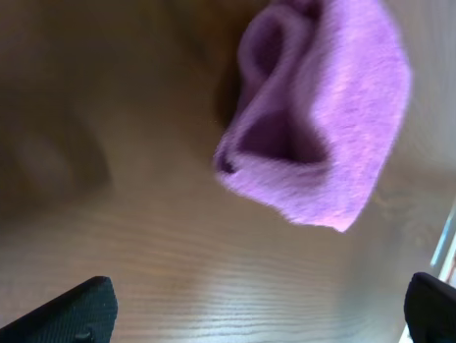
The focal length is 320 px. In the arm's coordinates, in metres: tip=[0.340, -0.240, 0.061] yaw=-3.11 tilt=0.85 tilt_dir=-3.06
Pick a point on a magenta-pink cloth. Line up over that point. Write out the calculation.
Magenta-pink cloth: at (305, 146)
Spot straight below the gripper: (131, 211)
Offset right in the image ~ 0.062 m
Offset up in the image ~ 0.024 m
Image right, in the arm's axes = (cos(yaw), sin(yaw)) = (cos(-3.11), sin(-3.11)) = (-1.000, -0.032)
Image up, in the arm's axes = (-sin(yaw), cos(yaw)) = (0.032, -1.000)
Move = offset right * image right + offset up * image up = 0.062 * (-1.000, -0.032) + 0.024 * (0.032, -1.000) = (-0.061, -0.026) m
Target = tip + move = (0.340, -0.240) + (-0.061, -0.026) = (0.279, -0.266) m
Distance to move = sqrt((-0.061)**2 + (-0.026)**2) = 0.066 m
Lined up already (within 0.02 m)? 0.066 >= 0.02, so no
